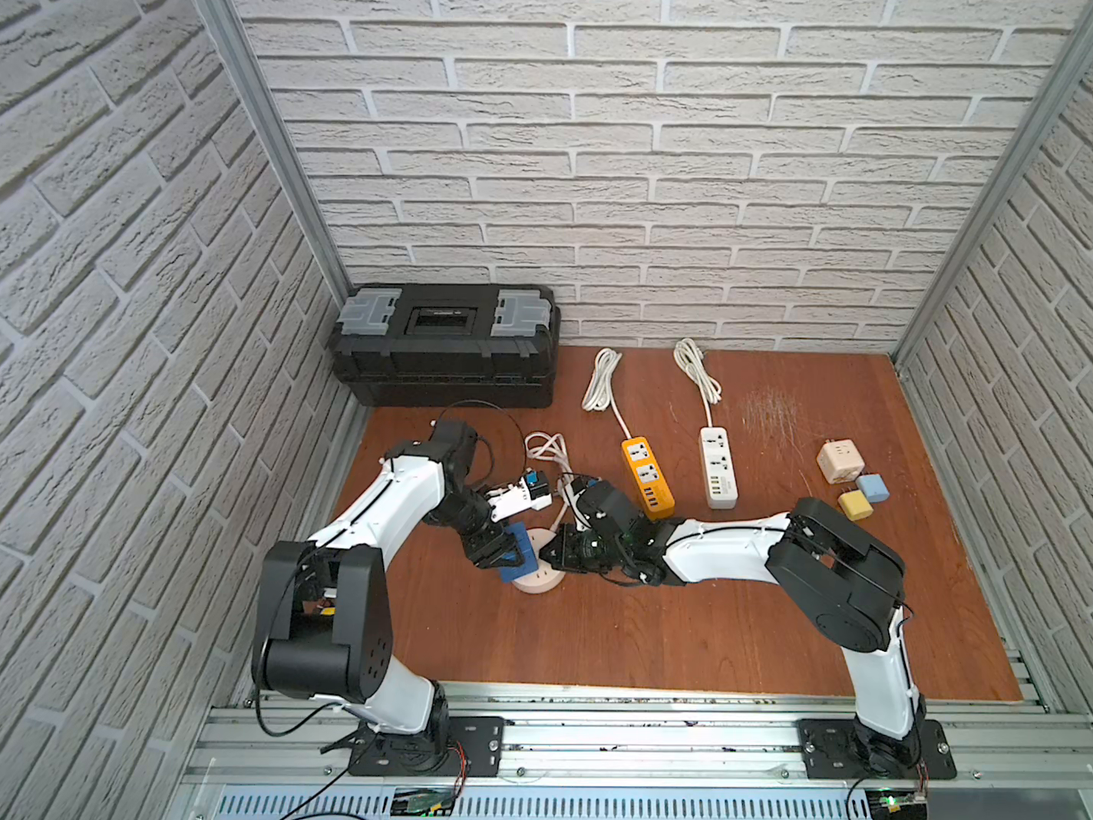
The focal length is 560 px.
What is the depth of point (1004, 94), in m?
0.850
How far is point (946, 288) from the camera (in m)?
1.088
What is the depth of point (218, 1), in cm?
74.0
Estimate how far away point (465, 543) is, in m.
0.782
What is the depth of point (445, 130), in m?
0.899
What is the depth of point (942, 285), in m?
1.095
